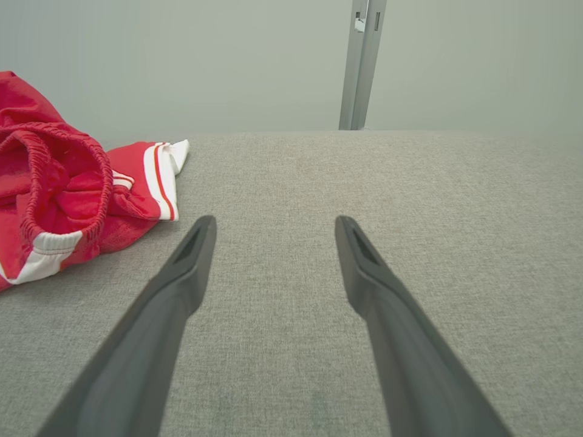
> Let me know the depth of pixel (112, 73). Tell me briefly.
Pixel (112, 73) has a depth from the camera of 64.7 centimetres.
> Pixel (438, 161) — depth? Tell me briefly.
The range from the camera to pixel (438, 161) is 35.6 centimetres.
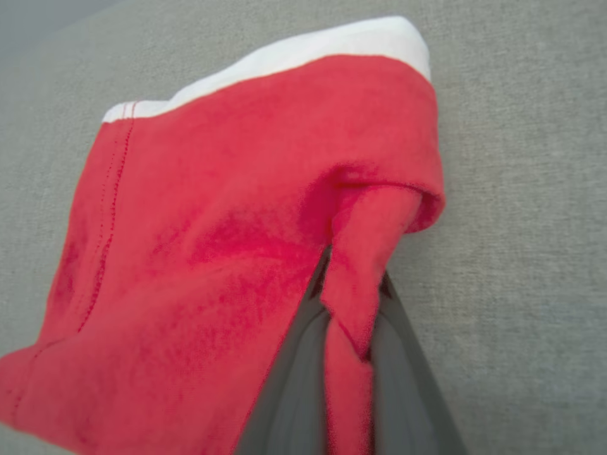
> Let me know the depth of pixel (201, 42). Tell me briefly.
Pixel (201, 42) has a depth from the camera of 20.7 centimetres.
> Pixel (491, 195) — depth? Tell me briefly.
The range from the camera to pixel (491, 195) is 11.3 centimetres.
